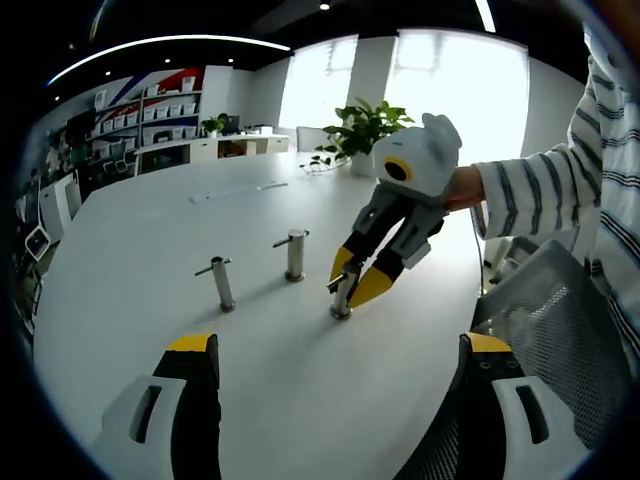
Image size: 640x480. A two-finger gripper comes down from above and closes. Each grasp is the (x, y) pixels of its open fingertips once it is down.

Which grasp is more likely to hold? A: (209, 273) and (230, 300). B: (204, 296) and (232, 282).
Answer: A

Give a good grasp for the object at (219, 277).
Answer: [[208, 273], [236, 297]]

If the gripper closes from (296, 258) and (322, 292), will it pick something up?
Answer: No

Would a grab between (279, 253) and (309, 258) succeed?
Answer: Yes

